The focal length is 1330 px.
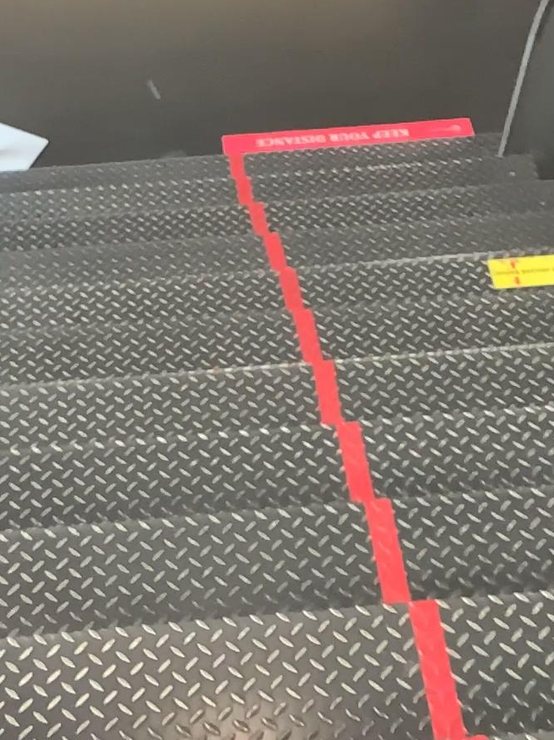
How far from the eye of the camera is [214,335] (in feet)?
11.2

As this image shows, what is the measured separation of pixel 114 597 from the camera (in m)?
2.33

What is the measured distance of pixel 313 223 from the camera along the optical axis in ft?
13.8

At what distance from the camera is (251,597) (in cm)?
232

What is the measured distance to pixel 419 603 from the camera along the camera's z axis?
2245 millimetres

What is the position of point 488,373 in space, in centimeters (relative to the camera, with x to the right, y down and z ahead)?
(49, 1, 312)

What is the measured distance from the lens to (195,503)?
2613mm

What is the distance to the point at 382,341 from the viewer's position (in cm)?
329

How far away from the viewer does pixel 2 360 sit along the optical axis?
3.29m

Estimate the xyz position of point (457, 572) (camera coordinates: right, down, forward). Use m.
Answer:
(0.31, 0.35, 2.35)

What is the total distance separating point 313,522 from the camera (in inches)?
99.7
